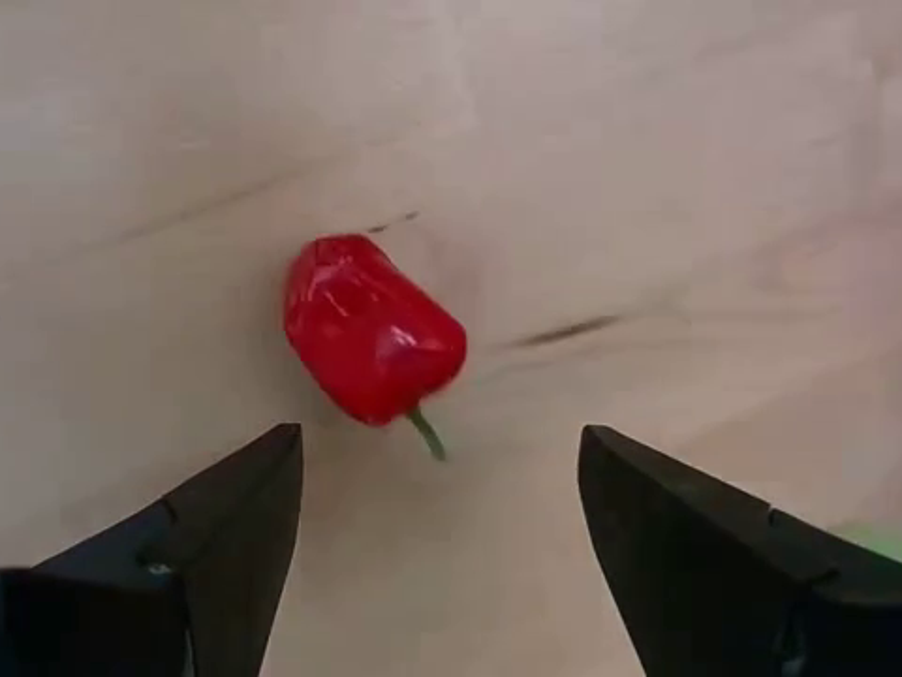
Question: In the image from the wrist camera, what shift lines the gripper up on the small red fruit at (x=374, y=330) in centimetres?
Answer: left: 0.9 cm, up: 2.1 cm

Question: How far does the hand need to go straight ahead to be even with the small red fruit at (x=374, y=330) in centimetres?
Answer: 0.7 cm

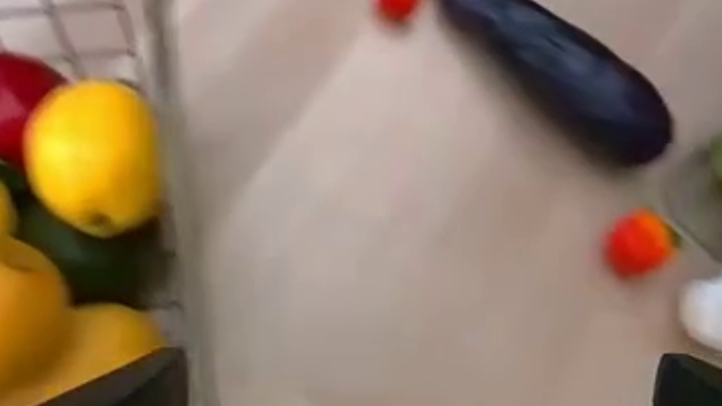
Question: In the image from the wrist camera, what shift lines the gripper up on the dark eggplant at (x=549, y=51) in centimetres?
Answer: right: 9.3 cm, up: 4.7 cm

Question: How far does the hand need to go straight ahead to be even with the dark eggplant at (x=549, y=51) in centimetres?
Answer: 25.1 cm

